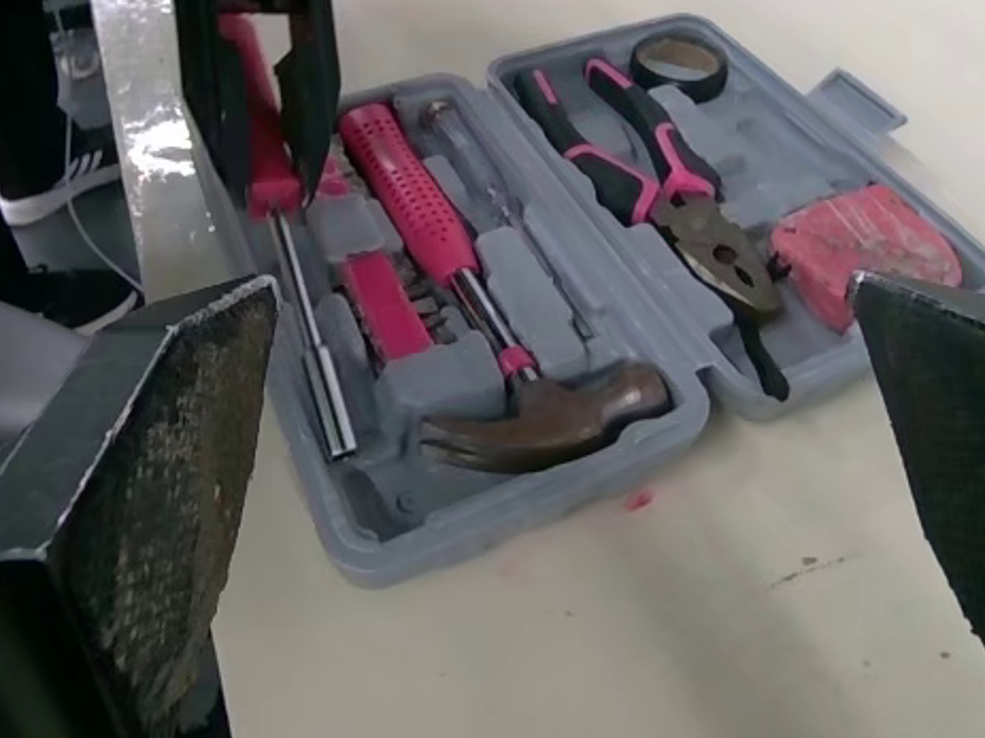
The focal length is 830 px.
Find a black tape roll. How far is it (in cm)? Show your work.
Pixel: (681, 60)
Opposite edges: (632, 53), (727, 77)
Size in the image = sqrt((727 - 632)^2 + (77 - 53)^2) = 98 px
True size ≈ 4.4 cm
Distance = focal length * true size / size in the image = 830 * 4.4 / 98 = 37.3 cm
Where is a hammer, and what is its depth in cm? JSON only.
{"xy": [558, 422], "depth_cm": 24.4}
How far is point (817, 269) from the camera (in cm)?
28.6
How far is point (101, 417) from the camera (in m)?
0.063
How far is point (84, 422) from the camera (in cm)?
6.3
